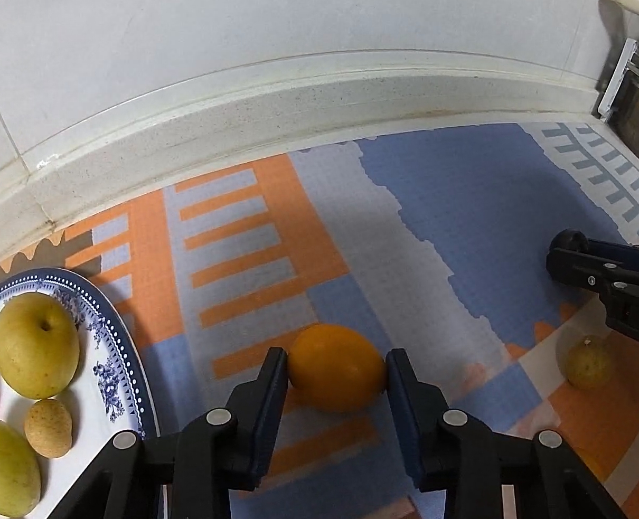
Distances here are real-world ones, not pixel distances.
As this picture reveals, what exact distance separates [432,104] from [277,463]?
0.290 metres

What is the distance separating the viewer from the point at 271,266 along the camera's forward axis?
16.2 cm

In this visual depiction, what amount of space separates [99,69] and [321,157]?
16.6cm

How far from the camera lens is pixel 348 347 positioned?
106 mm

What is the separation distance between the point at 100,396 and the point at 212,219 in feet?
0.373

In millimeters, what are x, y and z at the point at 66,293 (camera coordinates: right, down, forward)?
(-138, 17, 137)

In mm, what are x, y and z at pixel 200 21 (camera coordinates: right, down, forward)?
(-76, -149, 153)

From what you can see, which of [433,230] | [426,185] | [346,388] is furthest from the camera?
[426,185]

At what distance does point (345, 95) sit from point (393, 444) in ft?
0.743

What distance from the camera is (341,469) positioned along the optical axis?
0.105 m

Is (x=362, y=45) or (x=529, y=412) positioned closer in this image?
(x=529, y=412)

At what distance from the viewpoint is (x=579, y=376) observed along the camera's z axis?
108 mm

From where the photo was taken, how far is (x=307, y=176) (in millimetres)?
201

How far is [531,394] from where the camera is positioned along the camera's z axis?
0.387ft

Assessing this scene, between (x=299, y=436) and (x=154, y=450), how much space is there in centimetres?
6.3

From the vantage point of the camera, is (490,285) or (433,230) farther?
(433,230)

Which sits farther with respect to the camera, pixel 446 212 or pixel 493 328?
pixel 446 212

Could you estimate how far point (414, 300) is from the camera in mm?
151

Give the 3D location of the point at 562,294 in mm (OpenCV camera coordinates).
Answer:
(142, 19, 151)

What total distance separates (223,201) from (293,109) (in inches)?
3.44

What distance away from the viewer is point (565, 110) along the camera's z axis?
321 millimetres

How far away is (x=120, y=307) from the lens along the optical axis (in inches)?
5.76

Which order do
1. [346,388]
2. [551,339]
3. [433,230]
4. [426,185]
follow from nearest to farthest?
[346,388] < [551,339] < [433,230] < [426,185]
